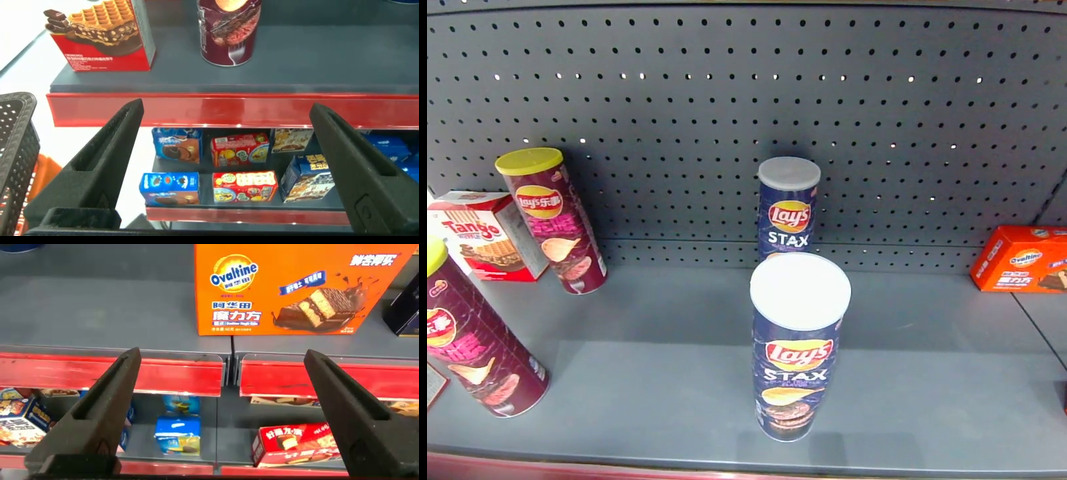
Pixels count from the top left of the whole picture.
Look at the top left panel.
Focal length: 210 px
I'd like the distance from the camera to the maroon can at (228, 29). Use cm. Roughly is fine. 22 cm.
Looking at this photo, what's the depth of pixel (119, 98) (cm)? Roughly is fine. 24 cm.
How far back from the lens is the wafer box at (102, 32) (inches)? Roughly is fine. 9 in.
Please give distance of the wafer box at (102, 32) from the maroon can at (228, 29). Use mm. 132 mm.
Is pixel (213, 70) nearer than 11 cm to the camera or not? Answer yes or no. No.
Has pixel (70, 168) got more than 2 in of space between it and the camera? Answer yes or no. Yes.
